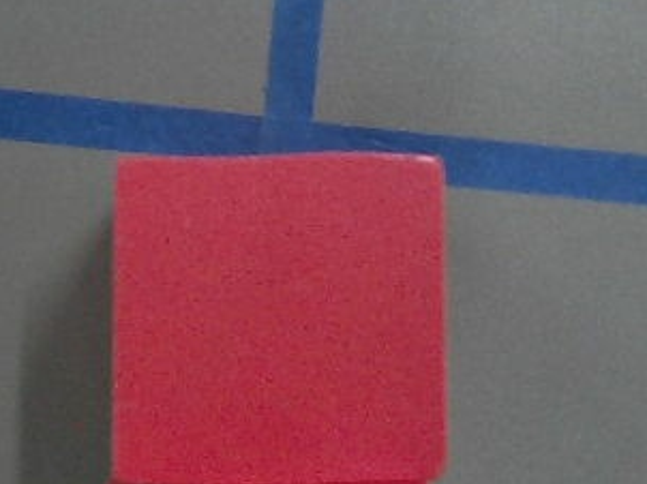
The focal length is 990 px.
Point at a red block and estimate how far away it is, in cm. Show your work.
Position in the image: (279, 279)
Opposite edges: (114, 320), (442, 320)
Size in the image = 442 - 114 = 328 px
True size ≈ 4.9 cm
Distance from the camera = focal length × true size / size in the image = 990 × 4.9 / 328 = 14.8 cm
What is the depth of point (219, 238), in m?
0.15
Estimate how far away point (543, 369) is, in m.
0.20
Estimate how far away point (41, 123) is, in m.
0.20
